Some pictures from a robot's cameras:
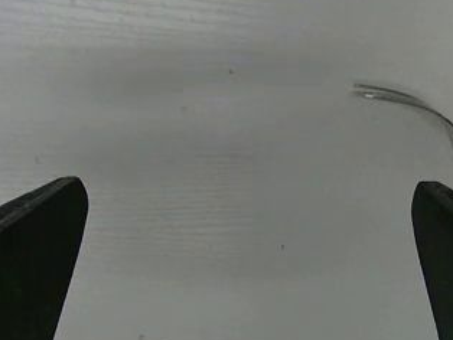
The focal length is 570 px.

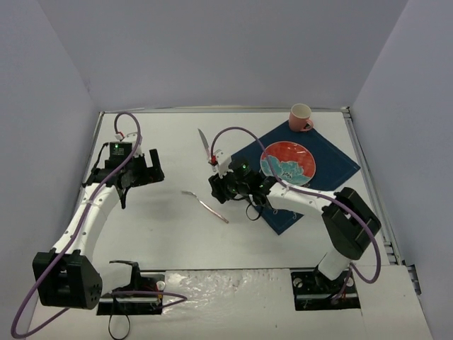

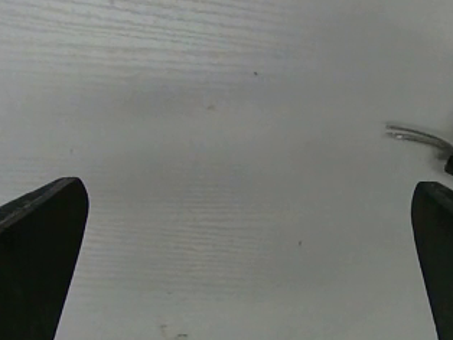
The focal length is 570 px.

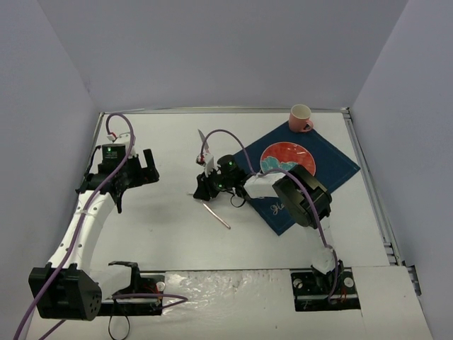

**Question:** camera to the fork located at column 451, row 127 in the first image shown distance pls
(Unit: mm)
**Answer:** Depth: 308 mm.

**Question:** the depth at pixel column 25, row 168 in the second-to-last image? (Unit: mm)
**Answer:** Approximately 295 mm.

